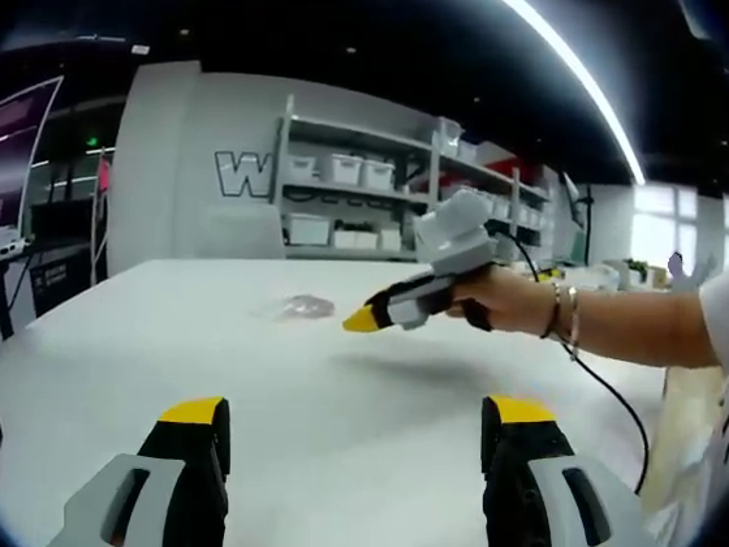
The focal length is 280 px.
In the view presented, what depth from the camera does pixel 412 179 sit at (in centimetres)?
336.7

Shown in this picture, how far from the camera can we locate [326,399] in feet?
0.746

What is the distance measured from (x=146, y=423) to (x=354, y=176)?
8.053 feet

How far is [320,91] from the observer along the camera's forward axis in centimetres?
270.6

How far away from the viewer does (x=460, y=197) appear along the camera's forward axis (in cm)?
24.6

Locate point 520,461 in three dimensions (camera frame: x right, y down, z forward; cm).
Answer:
(4.8, 5.6, 5.9)

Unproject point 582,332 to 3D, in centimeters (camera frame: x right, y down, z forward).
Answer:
(21.5, 5.6, 20.4)

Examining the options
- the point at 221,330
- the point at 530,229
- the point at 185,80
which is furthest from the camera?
the point at 530,229

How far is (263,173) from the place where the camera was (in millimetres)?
2633

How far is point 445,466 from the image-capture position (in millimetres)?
150

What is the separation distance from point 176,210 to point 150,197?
33.5 centimetres

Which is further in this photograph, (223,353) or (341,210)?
(341,210)

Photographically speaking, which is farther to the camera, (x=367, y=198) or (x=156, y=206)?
(x=367, y=198)

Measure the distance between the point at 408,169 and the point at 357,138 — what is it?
1006 mm

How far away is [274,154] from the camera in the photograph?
2.646m

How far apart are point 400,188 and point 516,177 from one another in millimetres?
1644

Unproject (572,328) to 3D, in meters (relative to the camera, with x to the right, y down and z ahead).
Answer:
(0.205, 0.052, 0.211)

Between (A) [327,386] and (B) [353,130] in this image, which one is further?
(B) [353,130]

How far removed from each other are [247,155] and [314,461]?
2.961 meters

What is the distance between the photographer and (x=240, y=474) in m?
0.124

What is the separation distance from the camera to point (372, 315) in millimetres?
290

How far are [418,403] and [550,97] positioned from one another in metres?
3.827

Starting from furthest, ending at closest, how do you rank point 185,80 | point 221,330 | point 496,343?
point 185,80
point 496,343
point 221,330
